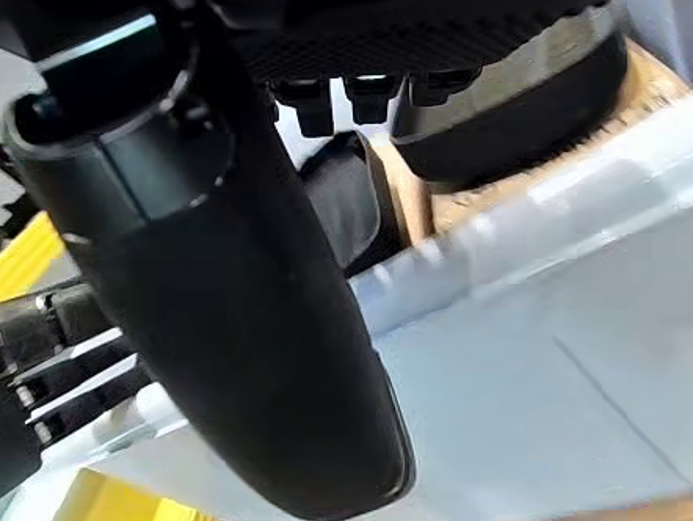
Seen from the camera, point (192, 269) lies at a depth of 6 centimetres.
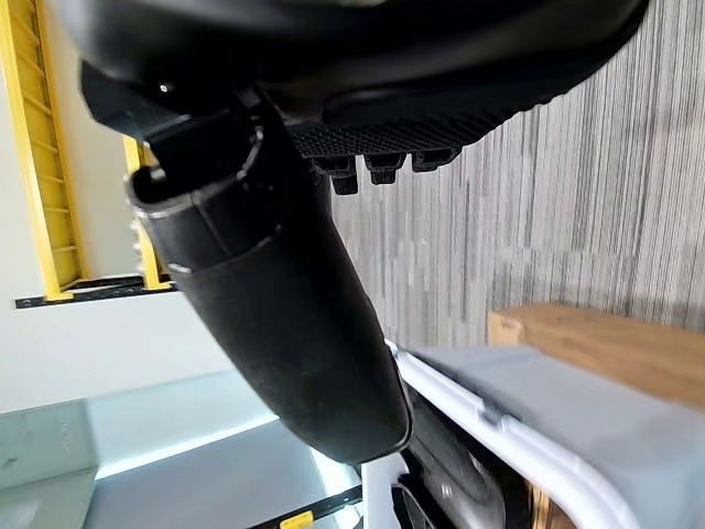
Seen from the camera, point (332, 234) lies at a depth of 7 centimetres.
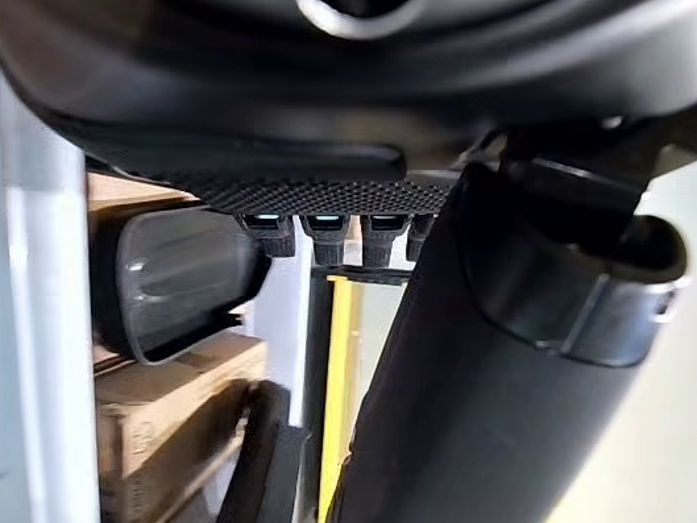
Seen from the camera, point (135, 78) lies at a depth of 5 centimetres.
